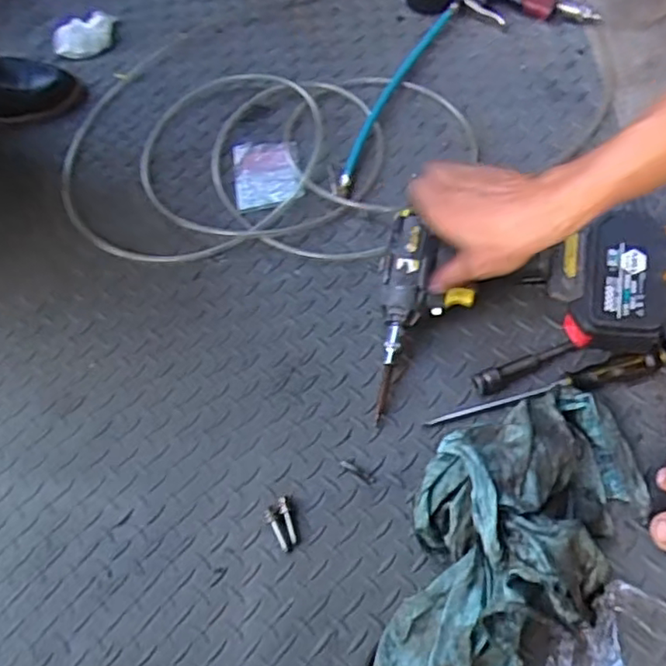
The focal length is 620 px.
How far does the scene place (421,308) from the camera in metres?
0.621

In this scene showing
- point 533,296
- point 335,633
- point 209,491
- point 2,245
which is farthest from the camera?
point 2,245

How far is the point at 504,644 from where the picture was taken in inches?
19.25

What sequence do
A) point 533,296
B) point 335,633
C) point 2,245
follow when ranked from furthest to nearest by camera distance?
1. point 2,245
2. point 533,296
3. point 335,633

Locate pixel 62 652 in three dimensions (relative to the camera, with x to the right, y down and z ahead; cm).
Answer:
(-23.7, 28.0, 54.6)

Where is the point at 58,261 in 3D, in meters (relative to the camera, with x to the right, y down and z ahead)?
(-0.326, -0.084, 0.741)

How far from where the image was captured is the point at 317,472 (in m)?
0.602

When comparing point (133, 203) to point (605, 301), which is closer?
point (605, 301)

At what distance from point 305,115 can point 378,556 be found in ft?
1.834

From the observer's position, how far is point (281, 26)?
0.908 m

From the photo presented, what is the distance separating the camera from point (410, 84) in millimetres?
820

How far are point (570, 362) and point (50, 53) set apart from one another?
836mm

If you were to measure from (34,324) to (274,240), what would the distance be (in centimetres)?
28.7

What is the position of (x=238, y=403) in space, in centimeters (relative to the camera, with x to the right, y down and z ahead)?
(-9.7, 7.3, 64.3)

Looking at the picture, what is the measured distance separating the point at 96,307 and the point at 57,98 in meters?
0.351

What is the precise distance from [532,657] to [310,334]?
363 millimetres

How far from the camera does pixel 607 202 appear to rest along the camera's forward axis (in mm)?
466

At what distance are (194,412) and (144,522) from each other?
0.116 m

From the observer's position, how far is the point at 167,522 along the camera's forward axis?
0.592 meters

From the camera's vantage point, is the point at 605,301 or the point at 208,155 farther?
the point at 208,155

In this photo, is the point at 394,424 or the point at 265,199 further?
the point at 265,199

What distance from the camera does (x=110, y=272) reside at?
0.730 m

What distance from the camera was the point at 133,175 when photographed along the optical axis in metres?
0.802
